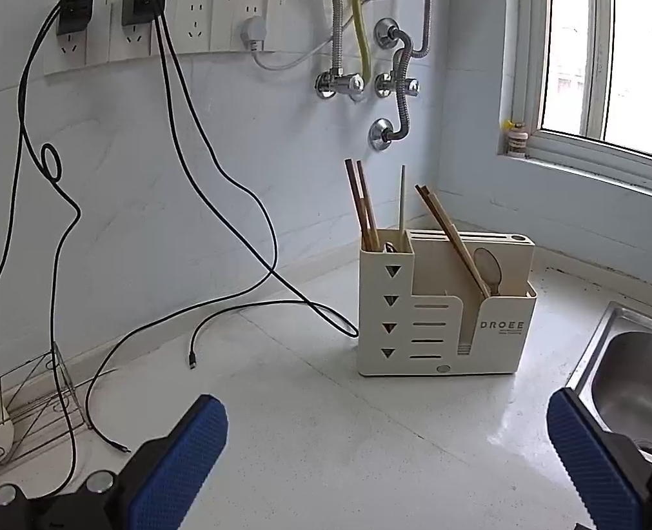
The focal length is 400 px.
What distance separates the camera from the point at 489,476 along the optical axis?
0.33 m

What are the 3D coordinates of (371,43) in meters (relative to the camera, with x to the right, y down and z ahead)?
(0.068, -0.408, 0.647)

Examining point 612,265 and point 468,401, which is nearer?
point 468,401

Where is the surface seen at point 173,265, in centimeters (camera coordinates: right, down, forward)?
(-22.4, -0.2, 55.0)

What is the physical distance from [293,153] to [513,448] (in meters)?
0.53

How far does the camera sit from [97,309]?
19.00 inches

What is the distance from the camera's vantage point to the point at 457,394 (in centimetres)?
43.9

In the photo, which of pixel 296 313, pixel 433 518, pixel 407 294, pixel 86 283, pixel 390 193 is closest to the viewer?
pixel 433 518

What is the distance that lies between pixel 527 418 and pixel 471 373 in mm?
96

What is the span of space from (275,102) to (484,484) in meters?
0.58

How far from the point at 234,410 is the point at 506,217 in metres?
0.70

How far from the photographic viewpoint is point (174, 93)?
46.5 cm

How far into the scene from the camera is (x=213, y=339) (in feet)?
1.87

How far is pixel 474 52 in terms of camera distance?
74.6cm

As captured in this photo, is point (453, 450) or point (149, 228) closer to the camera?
point (453, 450)

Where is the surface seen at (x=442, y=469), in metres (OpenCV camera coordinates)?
(0.110, 0.203, 0.343)

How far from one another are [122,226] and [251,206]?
0.21 meters

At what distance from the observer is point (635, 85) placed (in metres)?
0.60

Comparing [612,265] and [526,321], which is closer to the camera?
[526,321]

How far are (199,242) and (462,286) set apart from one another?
37.4cm

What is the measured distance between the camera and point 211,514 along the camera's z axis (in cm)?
30.8

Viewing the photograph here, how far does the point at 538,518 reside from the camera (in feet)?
0.89

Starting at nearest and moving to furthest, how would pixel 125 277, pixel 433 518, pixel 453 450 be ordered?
pixel 433 518, pixel 453 450, pixel 125 277
